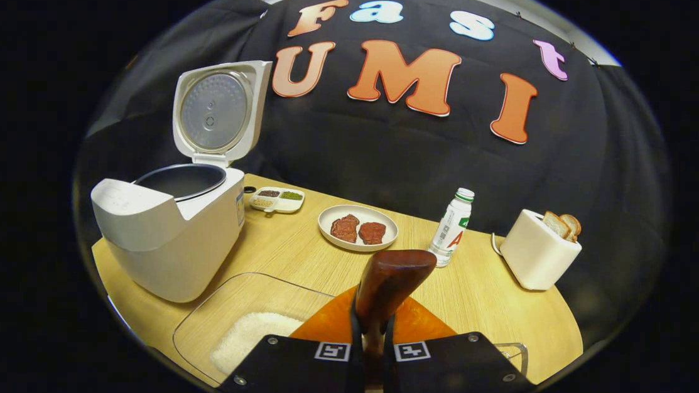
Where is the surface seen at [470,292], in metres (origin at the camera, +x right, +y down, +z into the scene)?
(0.231, 0.212, 0.298)

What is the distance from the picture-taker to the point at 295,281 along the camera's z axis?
0.31 m

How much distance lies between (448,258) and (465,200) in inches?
5.85

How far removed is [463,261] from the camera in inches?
16.08

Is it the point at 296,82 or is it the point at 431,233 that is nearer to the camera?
the point at 431,233

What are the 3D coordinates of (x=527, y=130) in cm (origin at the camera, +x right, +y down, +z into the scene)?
(64.0, -28.8, 48.2)

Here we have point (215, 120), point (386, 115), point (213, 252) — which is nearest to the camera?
point (213, 252)

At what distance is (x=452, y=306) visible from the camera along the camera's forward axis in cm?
26.4

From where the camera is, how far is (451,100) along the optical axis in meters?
0.55

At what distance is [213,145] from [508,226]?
3.330 feet

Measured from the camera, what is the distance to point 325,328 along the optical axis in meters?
0.08

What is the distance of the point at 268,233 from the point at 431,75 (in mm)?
746

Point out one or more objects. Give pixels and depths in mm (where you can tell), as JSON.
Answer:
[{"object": "wooden spoon", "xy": [387, 284], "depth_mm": 76}, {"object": "glass rice tray", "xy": [230, 309]}, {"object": "light wooden bench", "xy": [482, 290], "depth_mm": 297}, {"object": "wooden table", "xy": [281, 253], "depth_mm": 381}]

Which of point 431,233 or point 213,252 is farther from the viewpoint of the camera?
point 431,233

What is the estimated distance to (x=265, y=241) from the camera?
411 millimetres

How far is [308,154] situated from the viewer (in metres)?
0.78

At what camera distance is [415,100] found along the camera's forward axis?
58.7 centimetres

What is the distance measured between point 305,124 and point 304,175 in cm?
23.7
